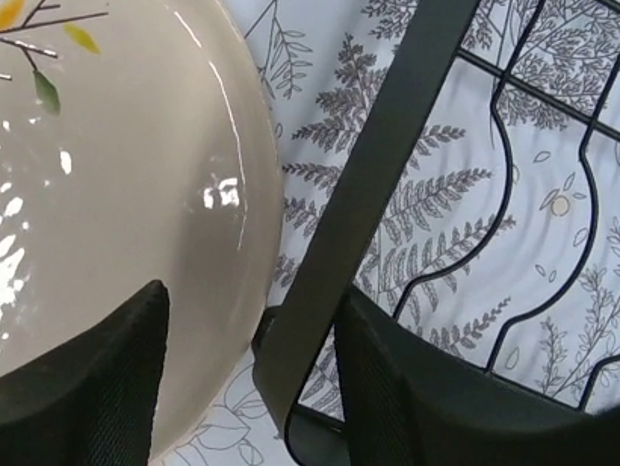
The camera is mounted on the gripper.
Ignoring sideways offset, the glossy plate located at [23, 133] is ahead of the fingertips along the tool axis by 5.6 cm.
